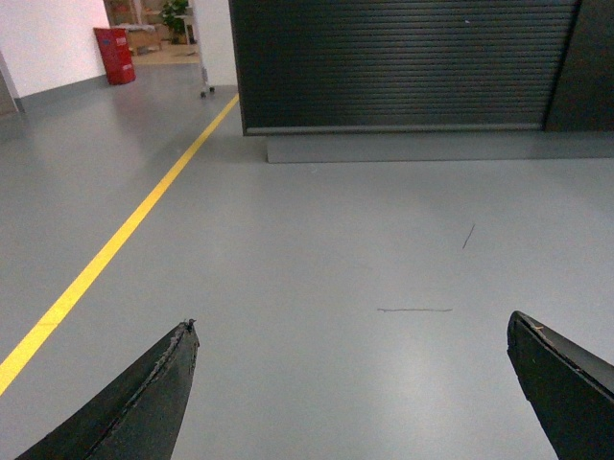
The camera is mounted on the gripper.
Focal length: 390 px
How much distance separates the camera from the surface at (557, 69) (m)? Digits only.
1.607
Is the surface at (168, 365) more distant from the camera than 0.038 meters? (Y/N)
Y
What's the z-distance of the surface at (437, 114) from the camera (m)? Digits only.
1.700
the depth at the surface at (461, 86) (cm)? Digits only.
164.2
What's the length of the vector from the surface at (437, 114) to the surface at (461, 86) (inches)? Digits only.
5.7
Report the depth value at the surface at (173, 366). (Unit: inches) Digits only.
3.3
